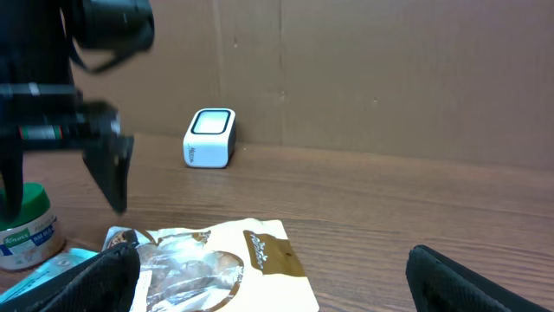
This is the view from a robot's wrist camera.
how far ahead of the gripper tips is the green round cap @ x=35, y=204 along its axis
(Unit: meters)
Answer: 0.20 m
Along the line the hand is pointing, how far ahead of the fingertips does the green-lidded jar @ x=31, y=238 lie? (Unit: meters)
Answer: 0.18 m
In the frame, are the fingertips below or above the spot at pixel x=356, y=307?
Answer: Above
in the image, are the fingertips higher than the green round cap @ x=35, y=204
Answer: No
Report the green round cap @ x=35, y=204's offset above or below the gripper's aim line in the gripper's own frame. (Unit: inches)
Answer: Down 5 in
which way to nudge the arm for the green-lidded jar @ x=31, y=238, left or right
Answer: Left
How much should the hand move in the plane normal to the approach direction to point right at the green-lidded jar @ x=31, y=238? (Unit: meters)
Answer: Left 0.28 m, down 0.15 m
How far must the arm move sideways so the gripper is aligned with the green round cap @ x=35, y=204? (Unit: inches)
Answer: Left 11 in
